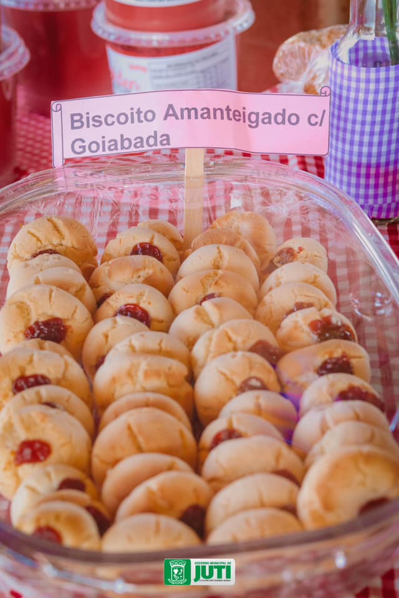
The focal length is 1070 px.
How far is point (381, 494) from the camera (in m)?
0.427
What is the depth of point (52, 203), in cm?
62.3
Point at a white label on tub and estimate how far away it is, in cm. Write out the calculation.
Location: (176, 69)
Edges: (111, 75), (236, 64)
Span in pixels = √((236 − 111)² + (75 − 64)²) = 125 px
Actual span ≈ 8.6 cm
Distance = focal length × actual span / span in pixels = 1070 × 8.6 / 125 = 73.6 cm
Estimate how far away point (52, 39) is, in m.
0.780
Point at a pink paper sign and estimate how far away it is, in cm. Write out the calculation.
Location: (191, 123)
Edges: (53, 126), (328, 121)
Span in pixels = √((328 − 53)² + (126 − 121)²) = 275 px
Actual span ≈ 14.5 cm
Distance = focal length × actual span / span in pixels = 1070 × 14.5 / 275 = 56.4 cm
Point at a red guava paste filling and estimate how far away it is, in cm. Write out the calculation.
Location: (360, 396)
Edges: (339, 392), (383, 403)
Span in pixels = √((383 − 339)² + (403 − 392)²) = 45 px
Actual span ≈ 2.0 cm
Distance = focal length × actual span / span in pixels = 1070 × 2.0 / 45 = 47.6 cm
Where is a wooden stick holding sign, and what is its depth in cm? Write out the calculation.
Location: (193, 195)
Edges: (187, 248), (196, 149)
Span in pixels = √((196 − 187)² + (248 − 149)²) = 99 px
Actual span ≈ 5.6 cm
Distance = focal length × actual span / span in pixels = 1070 × 5.6 / 99 = 60.5 cm
